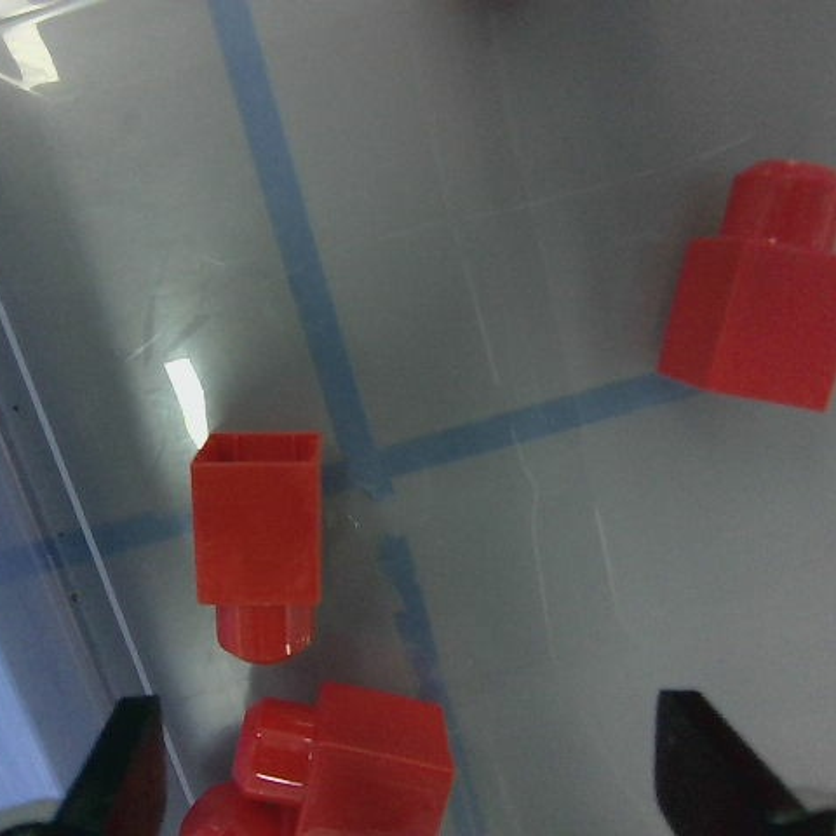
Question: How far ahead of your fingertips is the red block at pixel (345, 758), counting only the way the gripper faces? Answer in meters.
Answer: 0.047 m

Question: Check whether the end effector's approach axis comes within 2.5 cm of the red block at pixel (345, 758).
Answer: No

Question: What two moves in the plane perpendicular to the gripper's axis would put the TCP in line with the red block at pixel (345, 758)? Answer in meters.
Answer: Left 0.012 m and down 0.036 m

